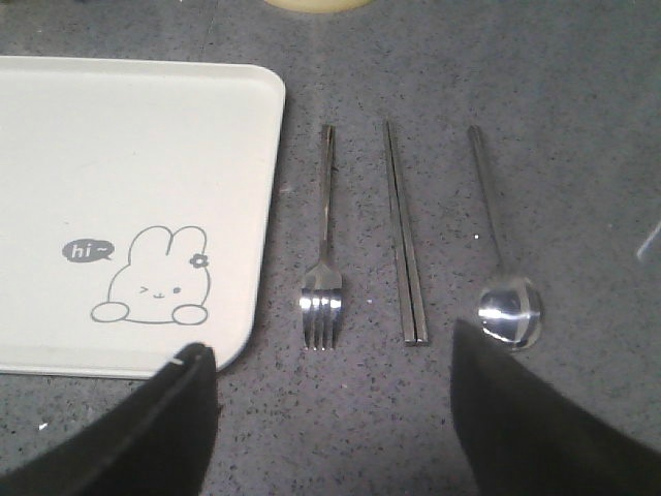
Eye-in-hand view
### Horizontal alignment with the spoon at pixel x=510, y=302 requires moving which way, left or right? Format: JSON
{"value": "right"}

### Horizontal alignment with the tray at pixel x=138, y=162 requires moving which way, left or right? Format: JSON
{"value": "left"}

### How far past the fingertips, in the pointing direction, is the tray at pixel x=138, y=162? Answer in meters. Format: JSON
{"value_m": 0.265}

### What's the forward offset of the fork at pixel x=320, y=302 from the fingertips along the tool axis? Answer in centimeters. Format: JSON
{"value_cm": 17.3}

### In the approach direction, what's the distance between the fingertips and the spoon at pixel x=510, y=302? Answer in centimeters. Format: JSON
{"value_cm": 17.5}

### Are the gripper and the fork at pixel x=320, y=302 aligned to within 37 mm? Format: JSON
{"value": false}

